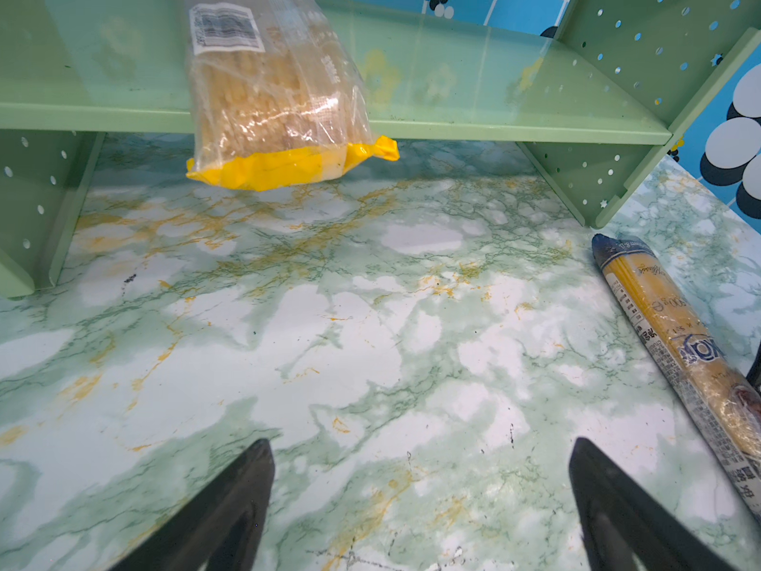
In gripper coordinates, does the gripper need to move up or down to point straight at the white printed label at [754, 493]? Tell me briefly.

Move down.

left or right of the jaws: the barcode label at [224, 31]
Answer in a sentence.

Aligning the TCP with the barcode label at [224, 31] requires a shift to the left.

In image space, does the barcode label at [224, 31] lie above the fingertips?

Yes.

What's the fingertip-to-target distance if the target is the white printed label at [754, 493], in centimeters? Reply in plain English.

Straight-line range from the fingertips to the white printed label at [754, 493]: 28.1cm.

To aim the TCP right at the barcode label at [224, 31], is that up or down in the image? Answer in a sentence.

For pointing at the barcode label at [224, 31], the required shift in the wrist image is up.

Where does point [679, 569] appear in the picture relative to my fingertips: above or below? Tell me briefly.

Point [679, 569] appears below the fingertips in the picture.

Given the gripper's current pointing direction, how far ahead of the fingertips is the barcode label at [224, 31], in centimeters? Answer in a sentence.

Depth-wise, along the approach, the barcode label at [224, 31] lies in front of the fingers by 9.2cm.

